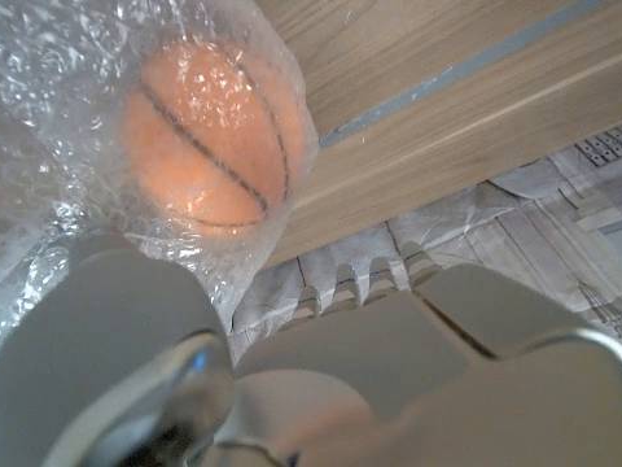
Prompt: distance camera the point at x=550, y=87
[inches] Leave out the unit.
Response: 13.6

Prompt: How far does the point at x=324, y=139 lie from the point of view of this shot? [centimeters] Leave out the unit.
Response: 31.7

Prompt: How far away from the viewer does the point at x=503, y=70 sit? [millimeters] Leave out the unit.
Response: 303

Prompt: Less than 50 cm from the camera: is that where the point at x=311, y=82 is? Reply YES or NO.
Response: YES

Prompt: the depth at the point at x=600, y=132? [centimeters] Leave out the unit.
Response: 47.6

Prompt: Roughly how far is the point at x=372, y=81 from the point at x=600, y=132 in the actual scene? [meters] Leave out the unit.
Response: 0.436

